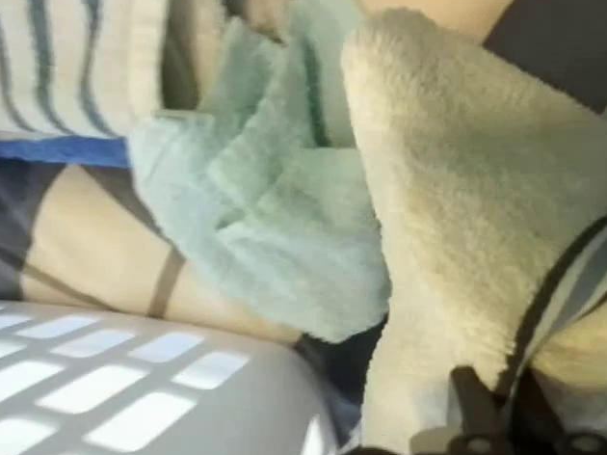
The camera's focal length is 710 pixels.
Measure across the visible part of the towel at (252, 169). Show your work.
True size ≈ 14.9 cm
Opposite edges: (237, 20), (269, 319)
Size in pixels = √((269 − 237)² + (319 − 20)²) = 301 px
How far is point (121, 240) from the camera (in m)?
0.410
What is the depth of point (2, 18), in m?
0.299
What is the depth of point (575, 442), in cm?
13.0
